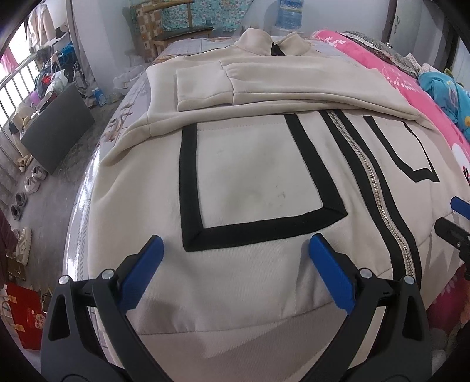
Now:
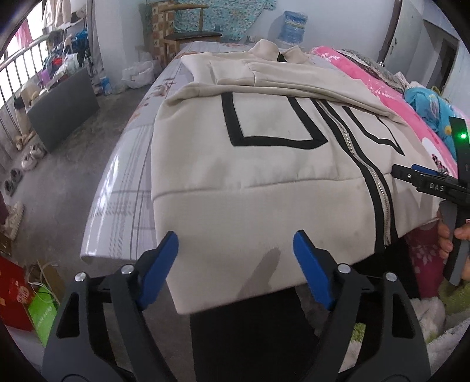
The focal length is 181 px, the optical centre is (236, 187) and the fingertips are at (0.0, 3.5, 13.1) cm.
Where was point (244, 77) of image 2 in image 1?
[217, 92]
